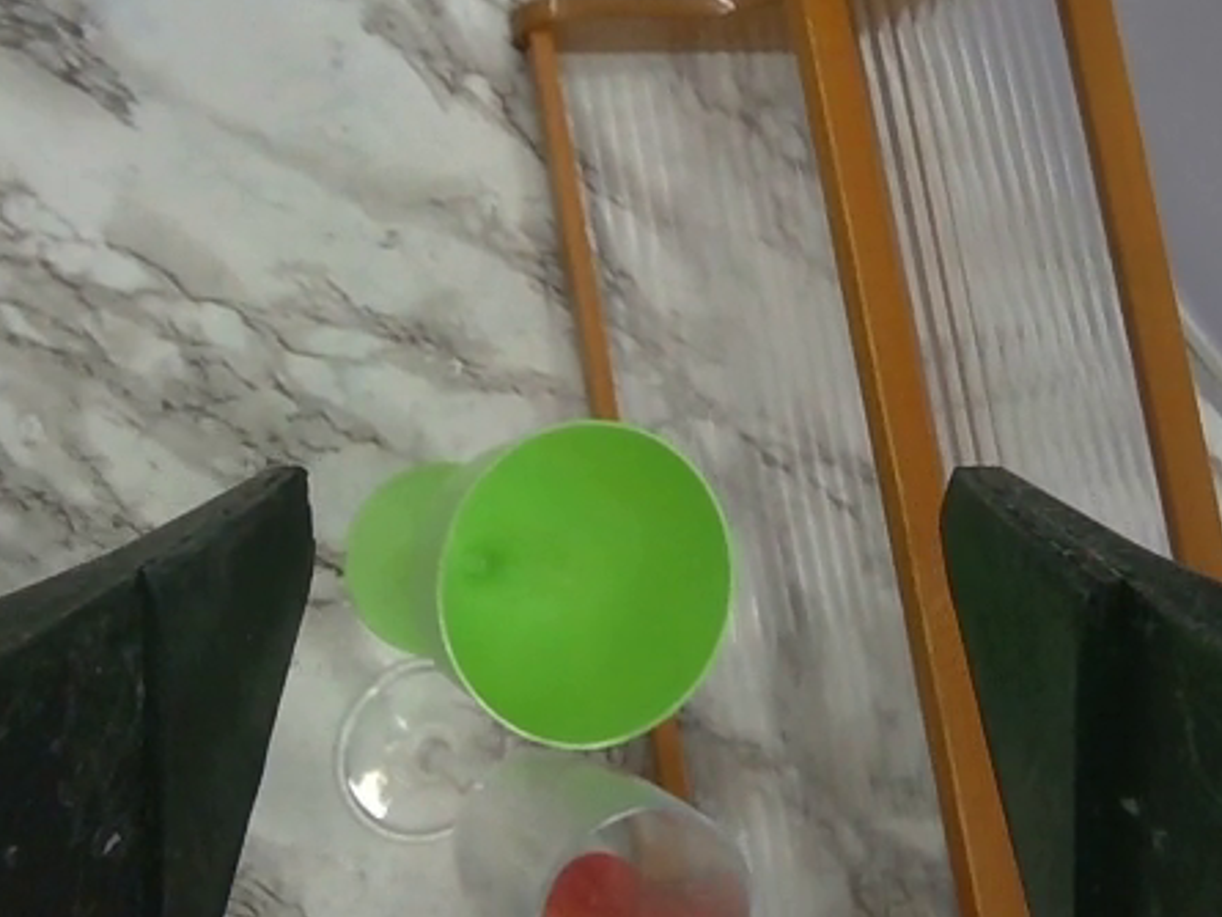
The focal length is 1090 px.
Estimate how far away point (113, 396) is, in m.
0.386
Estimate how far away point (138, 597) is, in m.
0.099
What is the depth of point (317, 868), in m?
0.393
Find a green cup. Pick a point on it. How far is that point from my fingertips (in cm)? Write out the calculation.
Where the fingertips would meet: pixel (628, 484), depth ≈ 14.9 cm
Green cup: pixel (558, 566), depth ≈ 36.8 cm
Ahead = object depth - fingertip depth = 36.8 - 14.9 = 21.9 cm
Right of the fingertips ≈ -3.4 cm
Down from the fingertips ≈ 5.5 cm
Distance = √(ahead² + right² + down²) = √(21.9² + (-3.4)² + 5.5²) = 22.8 cm
